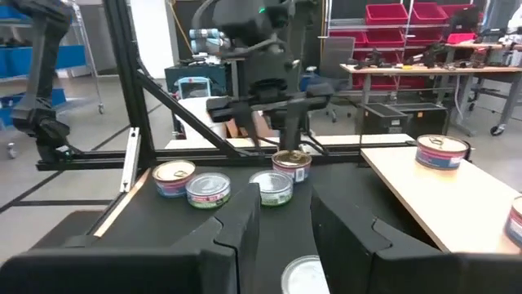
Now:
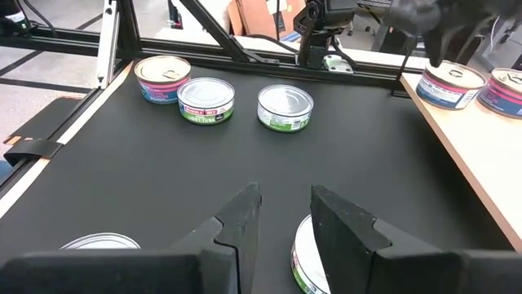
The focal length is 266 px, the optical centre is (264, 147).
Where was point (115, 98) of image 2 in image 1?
[137, 197]
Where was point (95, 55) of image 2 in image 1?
[121, 167]
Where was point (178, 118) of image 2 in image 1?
[187, 206]
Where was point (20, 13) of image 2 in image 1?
[65, 144]
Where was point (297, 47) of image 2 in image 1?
[278, 140]
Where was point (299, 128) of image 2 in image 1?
[285, 201]
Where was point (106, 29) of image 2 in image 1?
[131, 147]
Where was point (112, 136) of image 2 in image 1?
[136, 226]
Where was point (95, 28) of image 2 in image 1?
[108, 147]
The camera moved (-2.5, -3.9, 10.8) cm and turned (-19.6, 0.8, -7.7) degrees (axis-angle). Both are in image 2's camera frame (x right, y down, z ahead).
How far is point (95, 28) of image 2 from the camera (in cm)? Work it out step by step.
In image 1: (108, 147)
Lens distortion: small
With the camera's turn undone = (108, 147) rotated by (19.6, -0.8, 7.7) degrees = (99, 28)
Parallax in x = 99 - 95 = 4 px, too small to triangulate
Estimated depth: about 260.8 cm
